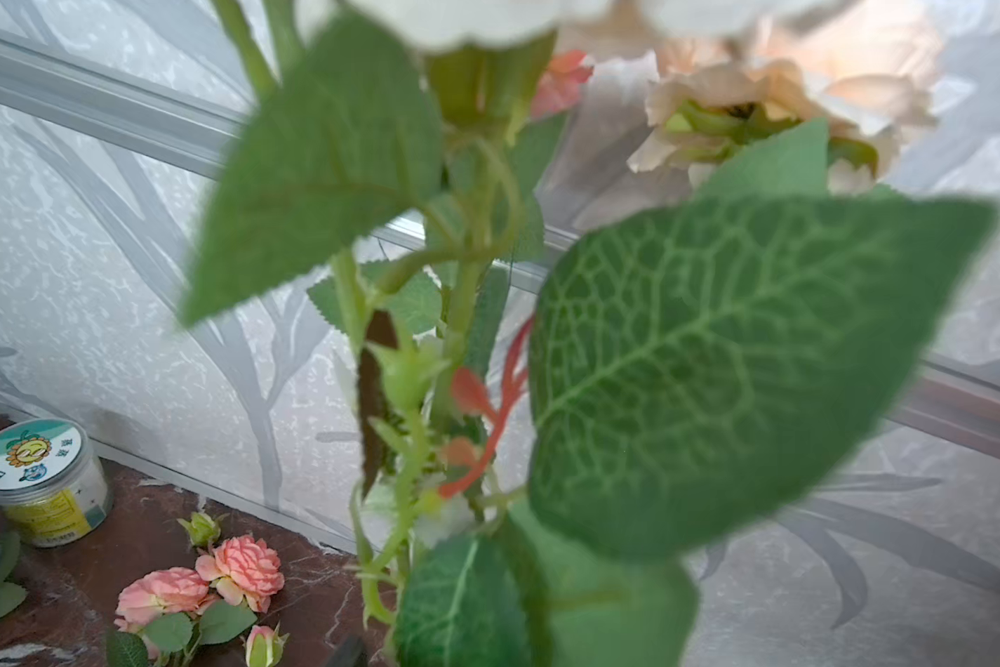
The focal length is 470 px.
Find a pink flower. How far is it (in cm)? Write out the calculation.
Position in the image: (238, 566)
Endpoints: (217, 546), (272, 594)
Span in the image = sqrt((272 - 217)^2 + (594 - 546)^2) = 73 px
Real span: about 6.5 cm
Depth = focal length * real span / span in the image = 470 * 6.5 / 73 = 41.8 cm
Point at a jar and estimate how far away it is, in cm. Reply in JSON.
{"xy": [38, 472], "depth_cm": 42.4}
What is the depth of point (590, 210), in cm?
27.9
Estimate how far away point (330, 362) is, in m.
0.408
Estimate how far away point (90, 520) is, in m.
0.476
